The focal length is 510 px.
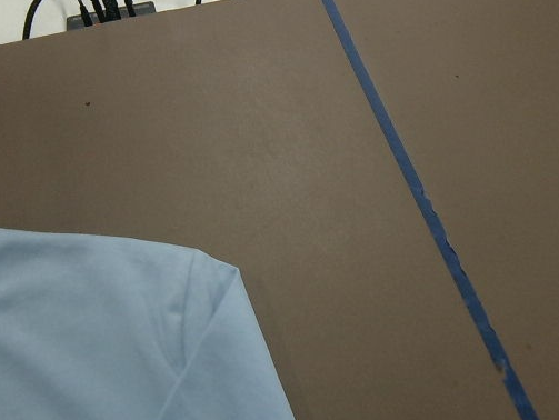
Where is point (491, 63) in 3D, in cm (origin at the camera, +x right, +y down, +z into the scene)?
(17.9, -12.3, 42.5)

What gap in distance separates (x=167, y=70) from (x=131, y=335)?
0.688 ft

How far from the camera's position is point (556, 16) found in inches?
17.77

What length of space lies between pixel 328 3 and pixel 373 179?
0.586 ft

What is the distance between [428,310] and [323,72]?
8.05 inches

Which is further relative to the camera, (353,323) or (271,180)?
(271,180)

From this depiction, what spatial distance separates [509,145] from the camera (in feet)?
1.280

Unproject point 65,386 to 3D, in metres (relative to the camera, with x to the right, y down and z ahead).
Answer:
(-0.126, 0.104, 0.310)

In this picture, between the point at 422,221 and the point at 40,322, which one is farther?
the point at 422,221

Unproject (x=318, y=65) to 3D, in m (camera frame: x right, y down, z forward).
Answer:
(0.032, -0.120, 0.419)

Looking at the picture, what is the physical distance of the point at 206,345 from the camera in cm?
32.2

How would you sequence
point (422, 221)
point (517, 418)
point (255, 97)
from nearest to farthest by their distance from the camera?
point (517, 418)
point (422, 221)
point (255, 97)

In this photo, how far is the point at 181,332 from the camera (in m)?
0.324

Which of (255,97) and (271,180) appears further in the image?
(255,97)

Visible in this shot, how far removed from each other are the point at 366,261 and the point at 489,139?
0.474 feet

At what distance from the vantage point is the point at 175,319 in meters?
0.328

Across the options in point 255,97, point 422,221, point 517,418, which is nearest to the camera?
point 517,418

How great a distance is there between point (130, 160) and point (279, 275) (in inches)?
5.46

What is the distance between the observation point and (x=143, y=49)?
1.380 ft

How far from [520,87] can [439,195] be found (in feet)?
0.428

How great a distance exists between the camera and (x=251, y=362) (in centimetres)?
31.7

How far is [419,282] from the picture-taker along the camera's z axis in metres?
0.342

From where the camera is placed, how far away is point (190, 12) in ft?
1.442
